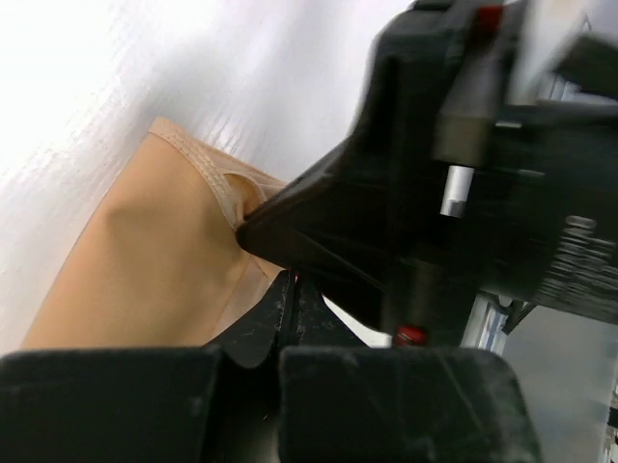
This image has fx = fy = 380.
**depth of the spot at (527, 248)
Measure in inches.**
3.5 inches

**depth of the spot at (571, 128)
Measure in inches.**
3.2 inches

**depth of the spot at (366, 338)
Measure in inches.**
9.7 inches

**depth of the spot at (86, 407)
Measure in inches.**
1.2 inches

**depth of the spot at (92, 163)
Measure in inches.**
5.7 inches

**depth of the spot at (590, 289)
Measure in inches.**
3.4 inches

